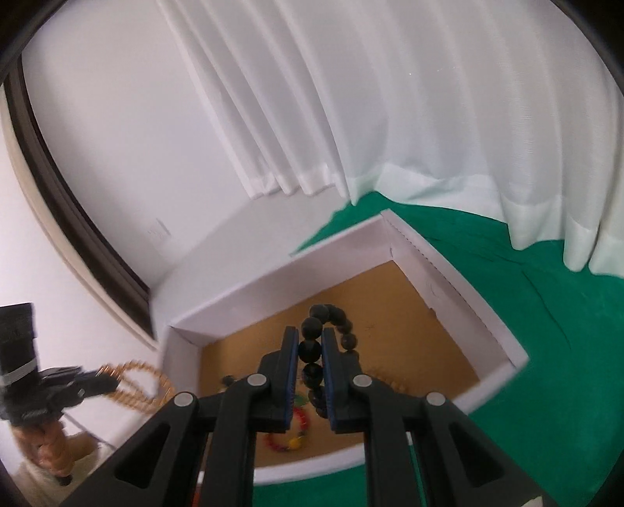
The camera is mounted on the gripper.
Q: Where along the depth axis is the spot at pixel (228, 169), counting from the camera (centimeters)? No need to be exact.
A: Close to 105 cm.
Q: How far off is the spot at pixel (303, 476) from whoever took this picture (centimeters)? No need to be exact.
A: Maybe 17 cm.
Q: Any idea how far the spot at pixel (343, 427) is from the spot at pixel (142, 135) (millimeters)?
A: The distance is about 1193 mm.
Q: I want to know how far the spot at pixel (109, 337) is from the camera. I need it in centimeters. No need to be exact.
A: The camera is 73 cm from the spot at pixel (109, 337).
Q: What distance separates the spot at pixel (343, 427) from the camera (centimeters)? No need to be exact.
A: Somewhere near 6 cm.
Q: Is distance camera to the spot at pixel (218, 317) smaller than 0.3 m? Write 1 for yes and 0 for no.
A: 0
